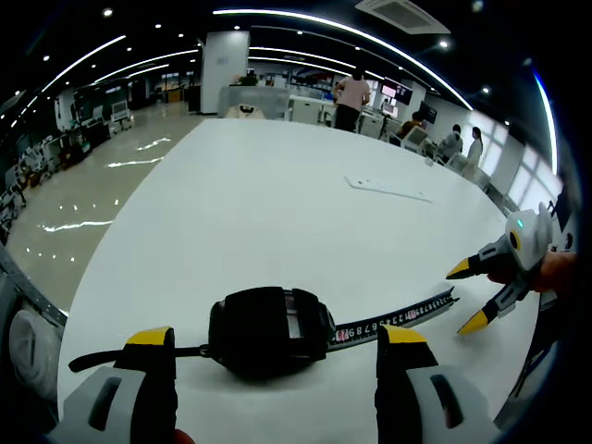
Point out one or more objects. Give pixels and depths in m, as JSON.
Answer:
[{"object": "black tape measure case", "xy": [268, 326], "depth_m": 0.101}]

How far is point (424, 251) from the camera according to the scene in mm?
295

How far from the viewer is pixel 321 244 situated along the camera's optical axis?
0.267 metres

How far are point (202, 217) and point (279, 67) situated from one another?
5.911 meters

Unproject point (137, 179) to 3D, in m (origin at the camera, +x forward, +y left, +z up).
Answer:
(1.669, 1.644, 0.607)

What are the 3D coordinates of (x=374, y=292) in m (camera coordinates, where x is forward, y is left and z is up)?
(0.221, -0.111, -0.073)

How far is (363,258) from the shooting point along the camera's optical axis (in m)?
0.260

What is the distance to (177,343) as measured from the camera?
5.74 inches

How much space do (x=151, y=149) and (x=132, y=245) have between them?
2.972 m

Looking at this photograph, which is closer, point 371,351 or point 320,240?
point 371,351

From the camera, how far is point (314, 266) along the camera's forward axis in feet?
0.781

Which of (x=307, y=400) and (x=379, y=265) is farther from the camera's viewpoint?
(x=379, y=265)

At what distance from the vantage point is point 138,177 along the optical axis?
1.704 meters

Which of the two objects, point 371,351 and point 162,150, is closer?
point 371,351

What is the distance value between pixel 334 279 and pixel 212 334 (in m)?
0.163

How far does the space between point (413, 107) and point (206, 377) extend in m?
5.478

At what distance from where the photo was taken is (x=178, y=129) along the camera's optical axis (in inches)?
113.79

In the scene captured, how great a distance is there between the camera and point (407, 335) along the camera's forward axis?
3.22 inches
